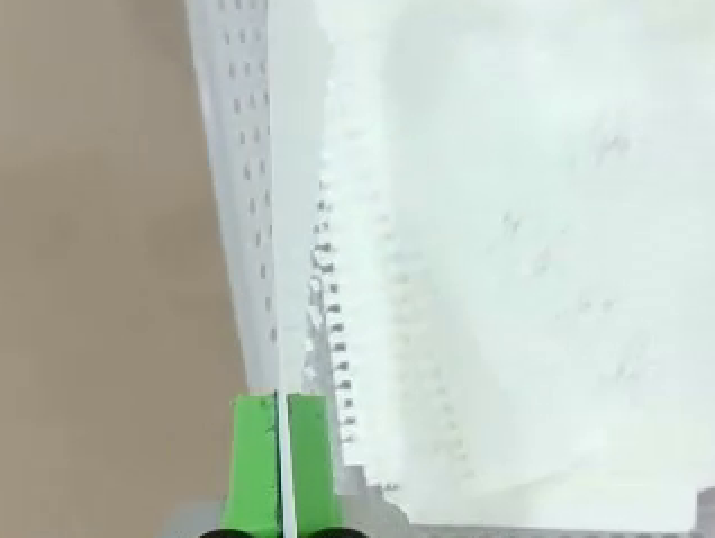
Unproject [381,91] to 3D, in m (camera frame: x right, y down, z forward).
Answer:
(0.009, -0.068, 0.307)

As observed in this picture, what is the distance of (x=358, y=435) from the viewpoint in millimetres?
351

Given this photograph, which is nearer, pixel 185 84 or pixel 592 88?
pixel 592 88

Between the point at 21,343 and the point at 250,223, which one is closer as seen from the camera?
the point at 250,223

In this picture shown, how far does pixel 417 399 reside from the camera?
0.341 metres

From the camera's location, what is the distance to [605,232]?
31.1 cm

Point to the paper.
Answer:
[284,109]

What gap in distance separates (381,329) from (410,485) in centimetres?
7.7

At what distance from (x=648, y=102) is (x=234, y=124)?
0.506 ft

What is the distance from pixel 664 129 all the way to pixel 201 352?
0.744 feet

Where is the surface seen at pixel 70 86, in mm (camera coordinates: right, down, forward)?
(-133, -84, 356)

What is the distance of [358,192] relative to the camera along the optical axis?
1.044 ft

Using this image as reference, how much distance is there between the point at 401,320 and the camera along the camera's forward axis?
33.2cm

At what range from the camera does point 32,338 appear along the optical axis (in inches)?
15.84

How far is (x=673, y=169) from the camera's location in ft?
0.977

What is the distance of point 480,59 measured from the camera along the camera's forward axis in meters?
0.301

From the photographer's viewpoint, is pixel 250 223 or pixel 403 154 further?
pixel 403 154

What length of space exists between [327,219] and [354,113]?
4.3 cm
